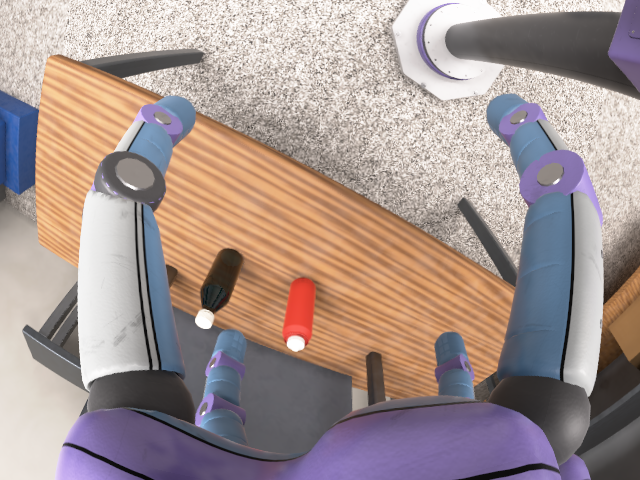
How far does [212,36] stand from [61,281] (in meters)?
1.754

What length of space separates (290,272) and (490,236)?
91.5 cm

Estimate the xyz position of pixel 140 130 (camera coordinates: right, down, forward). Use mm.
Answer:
(-62, -38, 93)

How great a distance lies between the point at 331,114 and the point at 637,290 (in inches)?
88.62

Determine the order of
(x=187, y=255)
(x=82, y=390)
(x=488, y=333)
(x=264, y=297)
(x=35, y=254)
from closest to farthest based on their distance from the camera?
(x=187, y=255), (x=264, y=297), (x=488, y=333), (x=82, y=390), (x=35, y=254)

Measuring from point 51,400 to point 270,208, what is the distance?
5.381ft

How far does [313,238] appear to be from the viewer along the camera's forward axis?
671 millimetres

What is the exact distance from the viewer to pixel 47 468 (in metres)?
0.816

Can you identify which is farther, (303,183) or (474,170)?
(474,170)

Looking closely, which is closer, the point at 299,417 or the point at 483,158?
the point at 299,417

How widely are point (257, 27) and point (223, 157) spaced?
0.916 m

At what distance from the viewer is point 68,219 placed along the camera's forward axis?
67.4cm

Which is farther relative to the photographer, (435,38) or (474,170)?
(474,170)

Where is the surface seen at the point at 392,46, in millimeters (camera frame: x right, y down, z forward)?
(305, -813, 1138)

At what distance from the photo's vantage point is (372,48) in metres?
1.150

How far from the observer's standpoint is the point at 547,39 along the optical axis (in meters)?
0.424

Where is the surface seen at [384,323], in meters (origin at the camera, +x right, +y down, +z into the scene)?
(0.171, 0.221, 0.809)

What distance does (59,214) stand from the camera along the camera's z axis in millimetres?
666

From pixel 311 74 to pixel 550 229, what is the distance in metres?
1.366

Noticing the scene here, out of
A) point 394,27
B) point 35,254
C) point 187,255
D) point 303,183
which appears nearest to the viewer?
point 303,183

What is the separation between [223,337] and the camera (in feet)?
0.675

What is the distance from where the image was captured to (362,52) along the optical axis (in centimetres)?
116.3

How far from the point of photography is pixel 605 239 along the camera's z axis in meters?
1.580
